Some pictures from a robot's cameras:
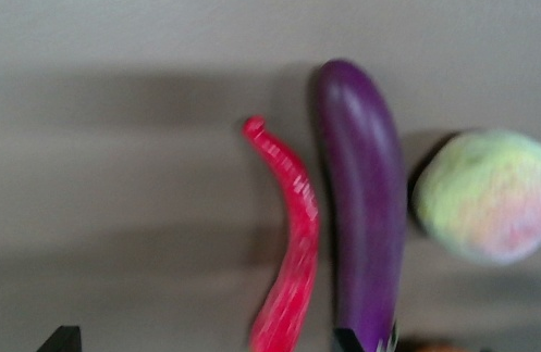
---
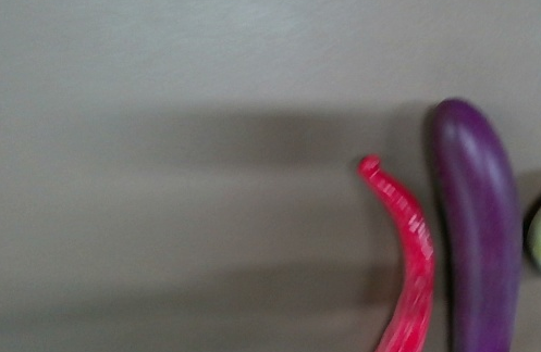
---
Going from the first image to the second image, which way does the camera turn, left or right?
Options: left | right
left

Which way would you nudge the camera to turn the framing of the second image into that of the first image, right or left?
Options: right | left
right

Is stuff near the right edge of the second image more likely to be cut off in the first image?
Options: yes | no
no

